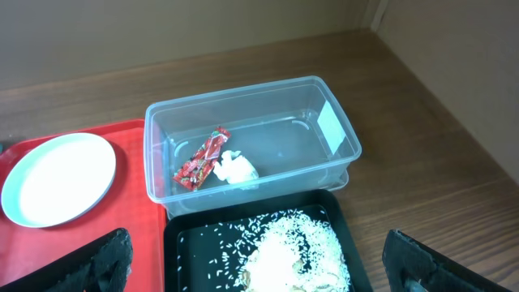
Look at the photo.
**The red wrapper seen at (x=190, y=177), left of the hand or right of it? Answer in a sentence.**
Aligning the TCP with the red wrapper seen at (x=190, y=177) requires a shift to the left.

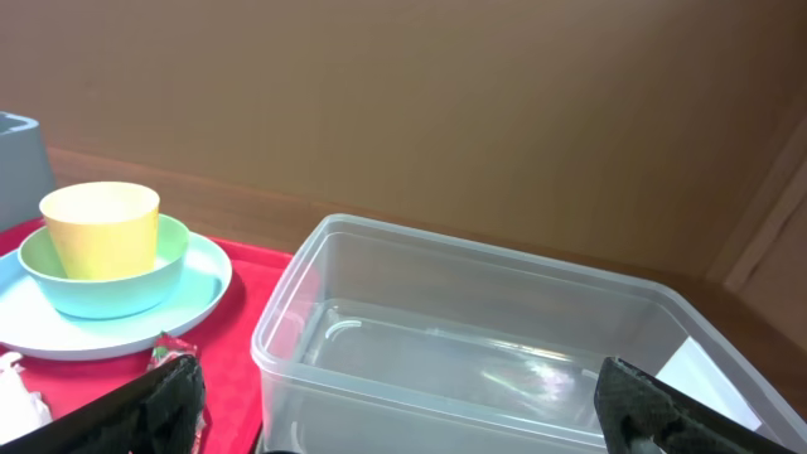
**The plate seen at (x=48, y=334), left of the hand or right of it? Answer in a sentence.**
Aligning the TCP with the plate seen at (x=48, y=334) requires a shift to the left.

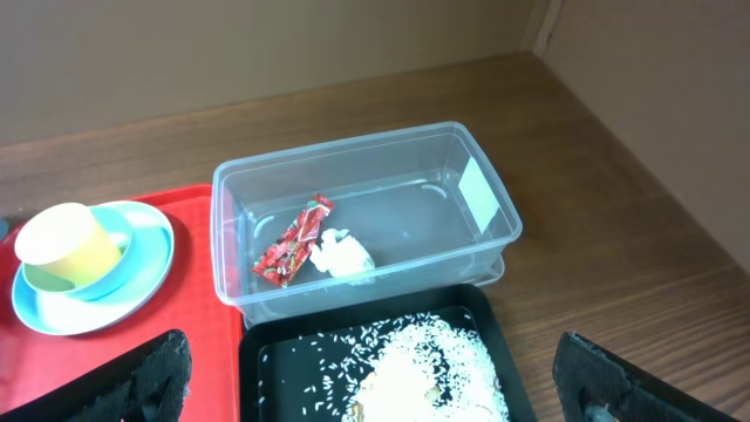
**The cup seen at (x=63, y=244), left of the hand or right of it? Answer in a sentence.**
Aligning the TCP with the cup seen at (x=63, y=244) requires a shift to the left.

